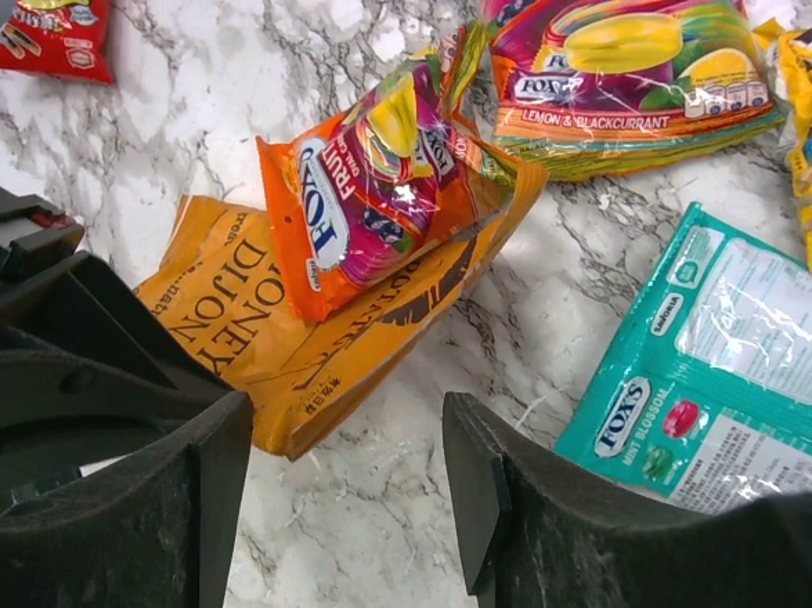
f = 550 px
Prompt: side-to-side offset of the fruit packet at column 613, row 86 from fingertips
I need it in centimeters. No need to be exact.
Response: I'd say 13 centimeters right.

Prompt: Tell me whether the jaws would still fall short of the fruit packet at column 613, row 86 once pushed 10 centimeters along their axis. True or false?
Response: true

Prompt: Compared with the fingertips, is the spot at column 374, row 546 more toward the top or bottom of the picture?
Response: The spot at column 374, row 546 is closer to the bottom edge than the fingertips.

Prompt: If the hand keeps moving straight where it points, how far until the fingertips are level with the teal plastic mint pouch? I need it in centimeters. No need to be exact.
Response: Approx. 4 centimeters.

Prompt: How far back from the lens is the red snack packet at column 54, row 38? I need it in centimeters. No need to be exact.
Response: Close to 41 centimeters.

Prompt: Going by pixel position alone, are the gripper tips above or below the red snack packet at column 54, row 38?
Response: The gripper tips appear below the red snack packet at column 54, row 38 in the image.

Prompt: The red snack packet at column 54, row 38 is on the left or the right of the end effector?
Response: The red snack packet at column 54, row 38? left.

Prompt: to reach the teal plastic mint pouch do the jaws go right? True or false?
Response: true

